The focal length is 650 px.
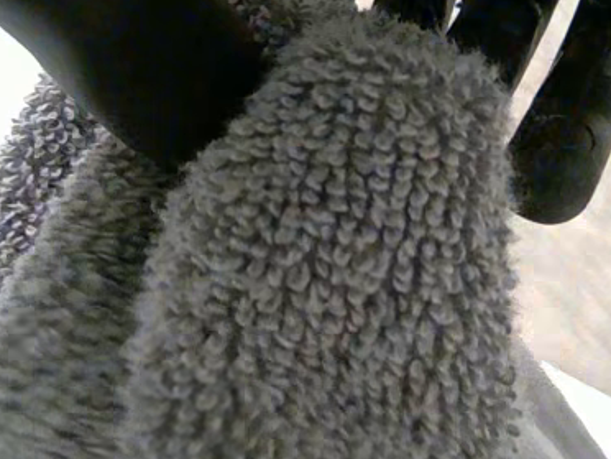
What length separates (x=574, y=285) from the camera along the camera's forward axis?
0.621m

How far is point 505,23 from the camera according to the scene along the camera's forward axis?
0.133 m

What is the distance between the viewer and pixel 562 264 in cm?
62.8

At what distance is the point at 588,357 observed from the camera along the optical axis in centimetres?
61.3

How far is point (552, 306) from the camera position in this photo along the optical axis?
2.083 ft
